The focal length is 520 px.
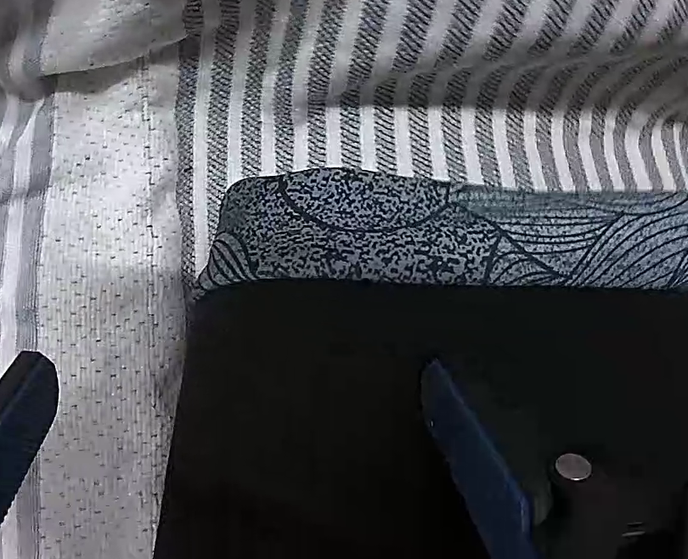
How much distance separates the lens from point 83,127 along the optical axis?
157mm

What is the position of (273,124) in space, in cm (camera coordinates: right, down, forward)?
(-2.2, -5.0, 16.2)

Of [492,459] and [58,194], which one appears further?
[58,194]

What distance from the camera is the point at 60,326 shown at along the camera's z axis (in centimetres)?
14.6

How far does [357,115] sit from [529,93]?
6.2cm

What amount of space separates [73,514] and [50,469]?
0.016m

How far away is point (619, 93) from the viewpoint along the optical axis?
0.166 m

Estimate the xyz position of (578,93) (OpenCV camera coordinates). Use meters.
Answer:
(0.087, -0.062, 0.167)

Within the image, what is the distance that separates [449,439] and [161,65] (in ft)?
0.473

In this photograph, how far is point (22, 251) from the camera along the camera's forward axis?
0.481 ft

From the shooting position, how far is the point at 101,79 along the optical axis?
0.515 feet

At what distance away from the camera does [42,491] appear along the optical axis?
136 millimetres

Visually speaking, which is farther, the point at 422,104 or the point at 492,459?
the point at 422,104

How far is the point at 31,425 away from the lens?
0.306 ft

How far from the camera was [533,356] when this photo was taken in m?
0.124

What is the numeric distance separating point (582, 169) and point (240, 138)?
0.120m

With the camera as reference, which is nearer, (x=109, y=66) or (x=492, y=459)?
(x=492, y=459)

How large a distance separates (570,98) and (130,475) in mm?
193

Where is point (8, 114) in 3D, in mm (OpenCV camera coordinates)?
(-120, -59, 155)

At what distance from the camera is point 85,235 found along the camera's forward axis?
0.151 m

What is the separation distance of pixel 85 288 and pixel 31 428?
6.5 centimetres
